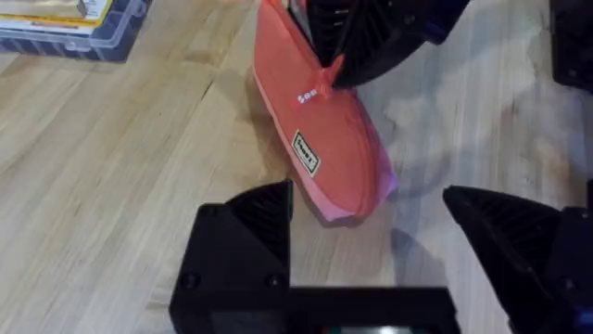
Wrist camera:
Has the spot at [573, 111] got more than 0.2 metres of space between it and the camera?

yes

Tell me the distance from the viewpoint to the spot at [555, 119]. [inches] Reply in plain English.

The distance between the lens and the spot at [555, 119] is 14.9 inches.

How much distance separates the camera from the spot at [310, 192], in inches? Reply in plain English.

The camera is separated from the spot at [310, 192] by 11.6 inches.

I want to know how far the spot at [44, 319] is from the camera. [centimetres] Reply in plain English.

The distance from the camera to the spot at [44, 319] is 26.9 centimetres.

